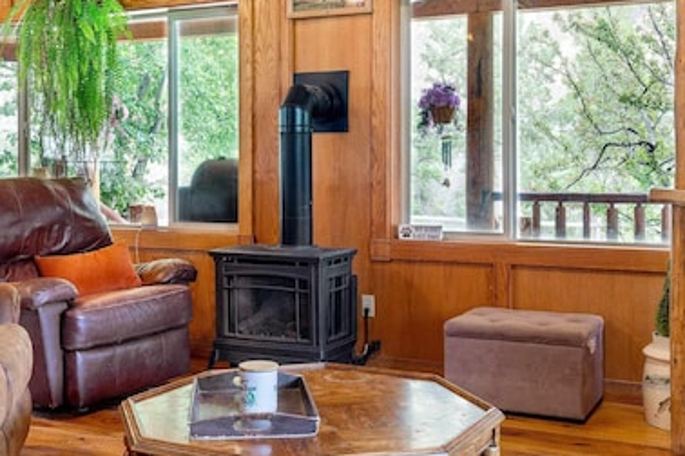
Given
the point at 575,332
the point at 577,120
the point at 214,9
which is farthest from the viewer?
the point at 214,9

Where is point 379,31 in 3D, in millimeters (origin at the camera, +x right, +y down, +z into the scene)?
(193, -1027, 4416)

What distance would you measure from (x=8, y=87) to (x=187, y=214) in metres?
1.73

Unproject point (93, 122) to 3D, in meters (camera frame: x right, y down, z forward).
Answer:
(-1.45, -0.62, 4.91)

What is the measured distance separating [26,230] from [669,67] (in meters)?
3.14

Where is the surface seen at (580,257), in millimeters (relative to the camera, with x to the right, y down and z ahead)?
(1123, 138, 4078)

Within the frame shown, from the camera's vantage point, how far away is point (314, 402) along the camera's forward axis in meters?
2.32

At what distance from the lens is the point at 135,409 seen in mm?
2264

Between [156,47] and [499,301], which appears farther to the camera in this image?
[156,47]

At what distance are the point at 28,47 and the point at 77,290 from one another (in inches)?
71.7

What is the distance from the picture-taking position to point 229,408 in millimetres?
2284

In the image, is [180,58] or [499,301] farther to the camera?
[180,58]

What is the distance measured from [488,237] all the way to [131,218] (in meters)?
2.25

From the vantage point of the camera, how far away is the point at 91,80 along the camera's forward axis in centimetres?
487

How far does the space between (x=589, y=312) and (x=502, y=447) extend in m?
1.07

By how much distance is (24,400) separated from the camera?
3.01m

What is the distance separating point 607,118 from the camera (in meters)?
4.15

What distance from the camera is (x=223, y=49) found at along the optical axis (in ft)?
16.3

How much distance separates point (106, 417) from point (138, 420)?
5.33 ft

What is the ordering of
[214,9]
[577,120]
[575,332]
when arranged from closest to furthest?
[575,332]
[577,120]
[214,9]

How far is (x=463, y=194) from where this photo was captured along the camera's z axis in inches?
174

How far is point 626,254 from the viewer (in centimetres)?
399

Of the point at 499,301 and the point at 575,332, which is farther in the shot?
the point at 499,301
